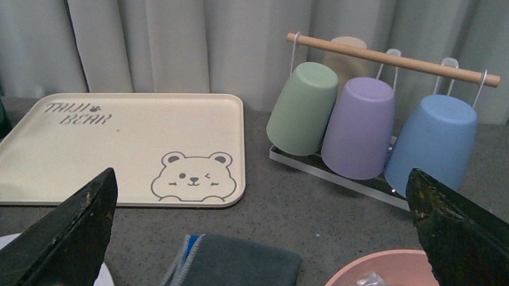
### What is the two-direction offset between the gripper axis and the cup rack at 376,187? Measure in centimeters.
18.7 cm right / 26.0 cm down

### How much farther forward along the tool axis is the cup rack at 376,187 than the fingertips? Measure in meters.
~0.262 m

